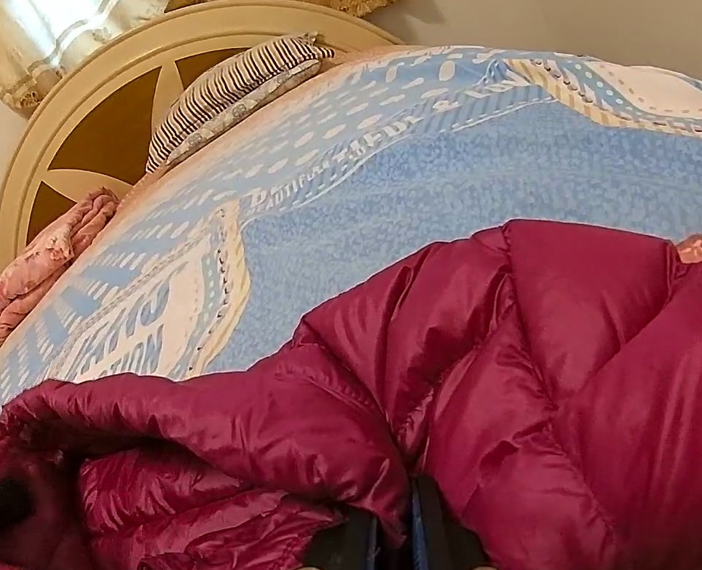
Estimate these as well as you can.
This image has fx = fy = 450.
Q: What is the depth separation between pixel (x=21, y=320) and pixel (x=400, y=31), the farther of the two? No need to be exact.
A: Close to 39 centimeters.
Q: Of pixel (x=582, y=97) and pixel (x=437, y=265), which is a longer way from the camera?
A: Pixel (x=582, y=97) is further away.
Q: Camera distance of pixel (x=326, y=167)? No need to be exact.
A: The camera is 39 centimeters from pixel (x=326, y=167).
